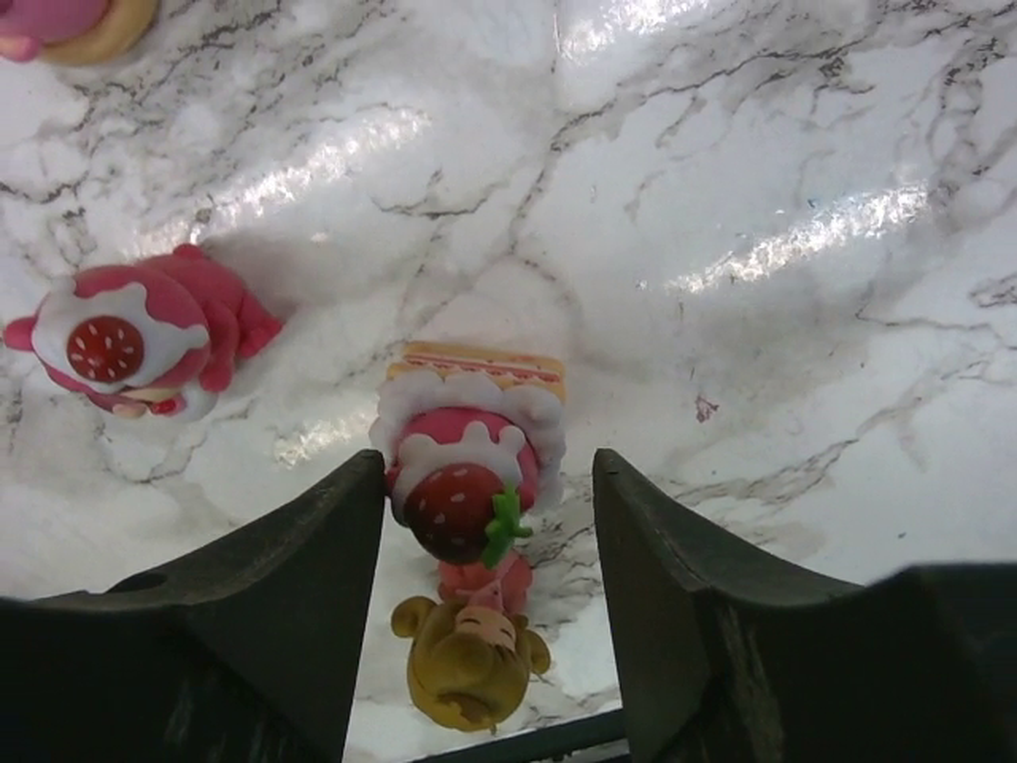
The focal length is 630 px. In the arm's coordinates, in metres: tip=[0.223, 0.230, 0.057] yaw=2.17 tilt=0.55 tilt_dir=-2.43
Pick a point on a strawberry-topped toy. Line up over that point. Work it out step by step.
Strawberry-topped toy: pixel (467, 429)
Where the gripper would land: (487, 467)
Gap right in the picture ≈ -0.004 m
Gap up in the picture ≈ 0.011 m
Picture right, in the arm's axes = (cos(yaw), sin(yaw)) = (cos(2.17), sin(2.17)) = (-0.564, 0.826)
Picture up, in the arm's axes = (-sin(yaw), cos(yaw)) = (-0.826, -0.564)
Move = gap right × picture right + gap up × picture up = -0.004 × (-0.564, 0.826) + 0.011 × (-0.826, -0.564) = (-0.007, -0.010) m
Target = tip + move = (0.223, 0.230) + (-0.007, -0.010) = (0.216, 0.220) m
Distance to move = √((-0.007)² + (-0.010)²) = 0.012 m
Lined up before the move (within 0.02 m)? 0.012 < 0.02, so yes
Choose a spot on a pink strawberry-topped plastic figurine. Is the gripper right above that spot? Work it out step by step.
Pink strawberry-topped plastic figurine: pixel (150, 334)
Where the gripper would land: (487, 467)
Gap right in the picture ≈ -0.069 m
Gap up in the picture ≈ 0.035 m
Picture right, in the arm's axes = (cos(yaw), sin(yaw)) = (cos(2.17), sin(2.17)) = (-0.564, 0.826)
Picture up, in the arm's axes = (-sin(yaw), cos(yaw)) = (-0.826, -0.564)
Move = gap right × picture right + gap up × picture up = -0.069 × (-0.564, 0.826) + 0.035 × (-0.826, -0.564) = (0.010, -0.077) m
Target = tip + move = (0.223, 0.230) + (0.010, -0.077) = (0.233, 0.153) m
Distance to move = √(0.010² + (-0.077)²) = 0.078 m
Lined up (within 0.02 m)? 0.078 ≥ 0.02, so no
